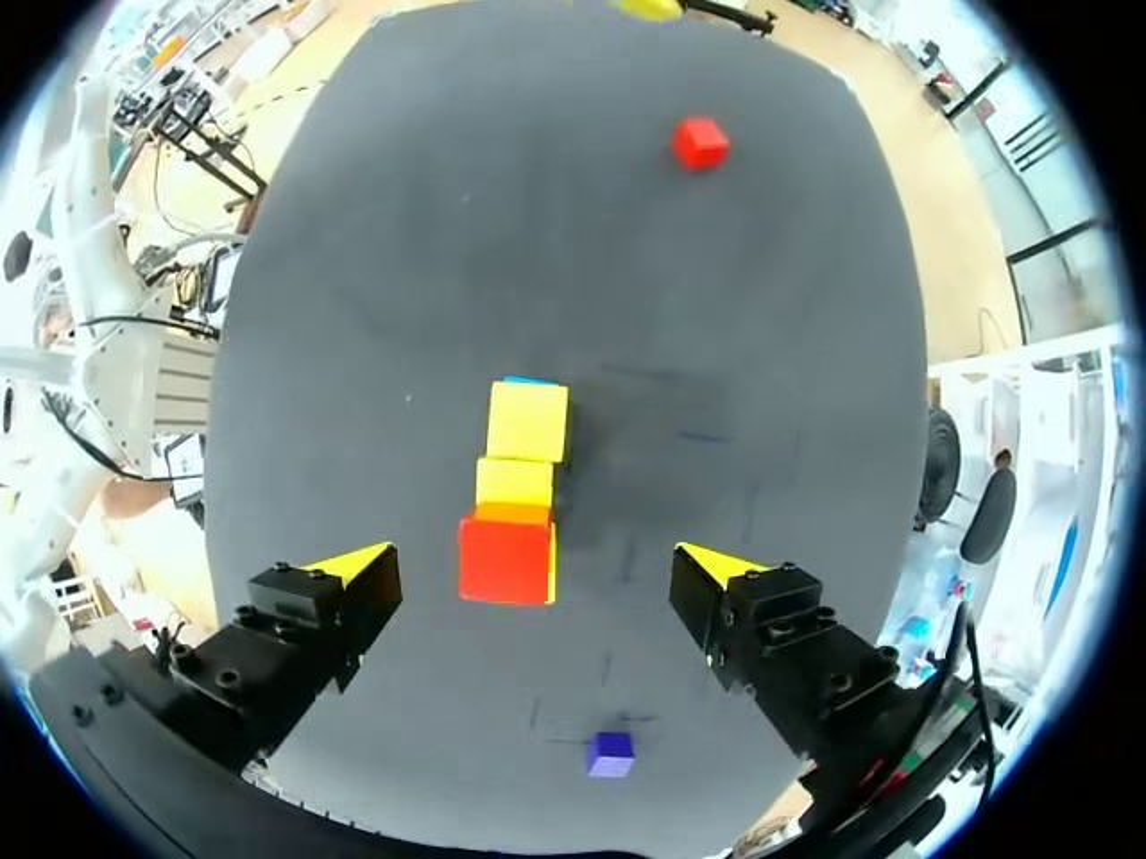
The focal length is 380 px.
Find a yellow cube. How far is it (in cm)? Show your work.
Pixel: (527, 412)
Edges: (488, 418), (567, 425)
Size in pixels = sqrt((567 - 488)^2 + (425 - 418)^2) = 79 px
True size: about 3.1 cm
Distance from the camera = focal length * true size / size in pixels = 380 * 3.1 / 79 = 14.9 cm
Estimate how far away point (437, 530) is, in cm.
23.9
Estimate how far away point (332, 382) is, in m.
0.245
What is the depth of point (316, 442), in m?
0.244
